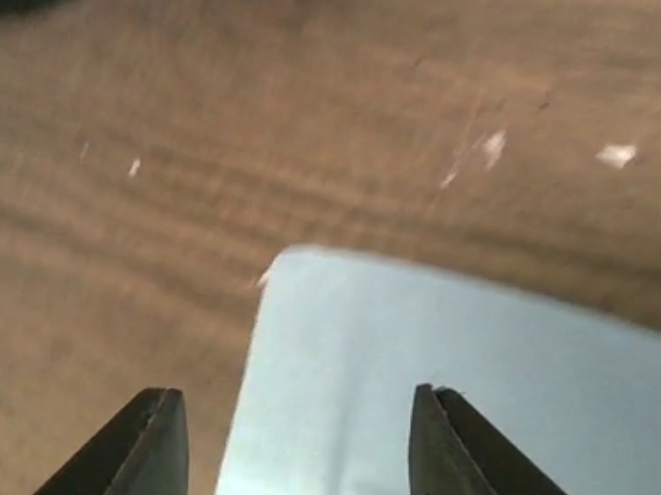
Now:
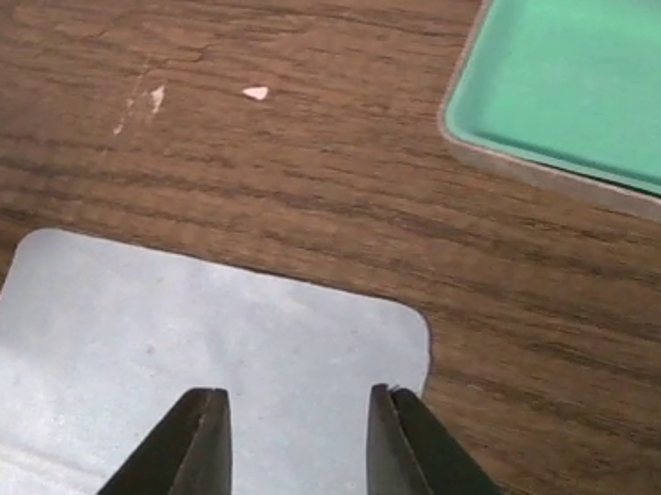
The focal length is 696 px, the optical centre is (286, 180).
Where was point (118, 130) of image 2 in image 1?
[451, 176]
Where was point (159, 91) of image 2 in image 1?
[497, 137]
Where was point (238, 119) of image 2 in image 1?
[600, 181]
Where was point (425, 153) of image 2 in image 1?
out of view
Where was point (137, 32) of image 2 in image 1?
[461, 68]
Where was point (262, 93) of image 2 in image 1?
[626, 154]
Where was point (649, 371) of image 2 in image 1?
out of view
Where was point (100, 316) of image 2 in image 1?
hidden
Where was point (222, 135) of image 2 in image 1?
[581, 198]
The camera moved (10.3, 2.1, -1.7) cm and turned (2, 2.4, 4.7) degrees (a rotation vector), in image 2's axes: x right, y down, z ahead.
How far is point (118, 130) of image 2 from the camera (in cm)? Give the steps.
Same point in image 1: (451, 176)
Lens distortion: small
Corrected for the turn = (451, 176) rotated by (-2, -2.4, -4.7) degrees = (421, 188)
Disparity in x = 421 − 118 = 303 px
Pixels from centre = 421 − 286 = 135 px
Depth = (focal length × move right − pixels from centre × move ahead) / disparity = (696 × 10.3 − 135 × (-1.7)) / 303 = (7168.8 − (-229.5)) / 303 = 7398.3 / 303 = 24.4 cm
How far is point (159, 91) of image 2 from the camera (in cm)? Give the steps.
Same point in image 1: (497, 137)
Lens distortion: small
Corrected for the turn = (497, 137) rotated by (-2, -2.4, -4.7) degrees = (462, 146)
Disparity in x = 462 − 159 = 303 px
Pixels from centre = 462 − 286 = 176 px
Depth = (focal length × move right − pixels from centre × move ahead) / disparity = (696 × 10.3 − 176 × (-1.7)) / 303 = (7168.8 − (-299.2)) / 303 = 7468 / 303 = 24.6 cm
